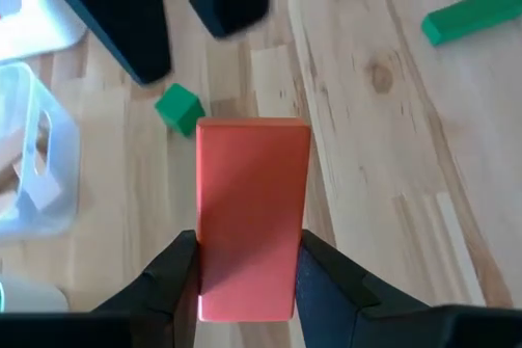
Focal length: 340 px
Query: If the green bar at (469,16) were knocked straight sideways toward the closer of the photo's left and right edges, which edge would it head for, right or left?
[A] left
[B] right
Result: B
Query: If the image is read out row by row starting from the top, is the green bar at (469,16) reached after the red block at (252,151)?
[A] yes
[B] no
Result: B
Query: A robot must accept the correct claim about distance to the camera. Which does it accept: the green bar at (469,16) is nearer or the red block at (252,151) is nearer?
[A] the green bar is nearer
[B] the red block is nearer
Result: B
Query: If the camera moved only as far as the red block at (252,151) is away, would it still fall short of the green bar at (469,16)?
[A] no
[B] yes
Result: B
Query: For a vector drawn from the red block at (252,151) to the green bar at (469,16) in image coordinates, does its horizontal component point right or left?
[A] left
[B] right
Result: B
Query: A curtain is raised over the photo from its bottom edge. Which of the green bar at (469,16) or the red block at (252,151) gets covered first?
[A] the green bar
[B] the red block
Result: B
